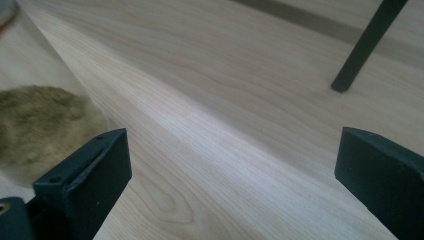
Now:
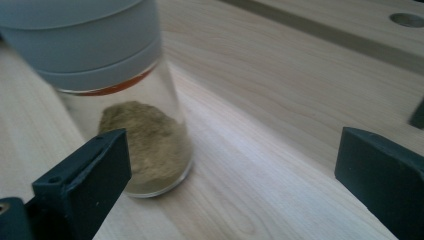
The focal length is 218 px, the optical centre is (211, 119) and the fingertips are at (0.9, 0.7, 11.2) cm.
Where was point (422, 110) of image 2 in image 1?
[344, 75]
